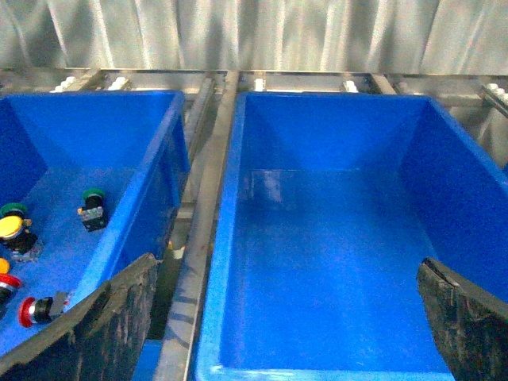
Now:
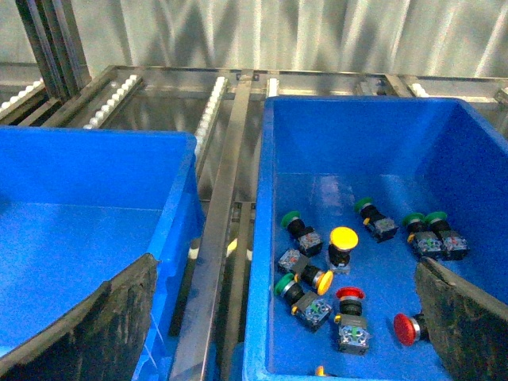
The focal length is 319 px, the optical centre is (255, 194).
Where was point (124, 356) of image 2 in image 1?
on the gripper
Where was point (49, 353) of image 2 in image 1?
on the gripper
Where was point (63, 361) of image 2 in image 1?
on the gripper
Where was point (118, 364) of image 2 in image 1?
on the gripper
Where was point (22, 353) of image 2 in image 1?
on the gripper
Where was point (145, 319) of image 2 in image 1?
on the gripper
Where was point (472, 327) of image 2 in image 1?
on the gripper
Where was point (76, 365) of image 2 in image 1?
on the gripper
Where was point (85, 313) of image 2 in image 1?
on the gripper
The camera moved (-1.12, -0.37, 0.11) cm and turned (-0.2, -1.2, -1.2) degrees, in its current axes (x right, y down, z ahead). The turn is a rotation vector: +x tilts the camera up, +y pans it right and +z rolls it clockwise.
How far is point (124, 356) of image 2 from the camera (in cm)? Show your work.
Same point in image 1: it moves with the camera, so can't triangulate
Depth by eye ≈ 8.0 cm
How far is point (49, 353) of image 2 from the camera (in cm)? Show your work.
Same point in image 1: it moves with the camera, so can't triangulate
Depth by eye ≈ 6.2 cm
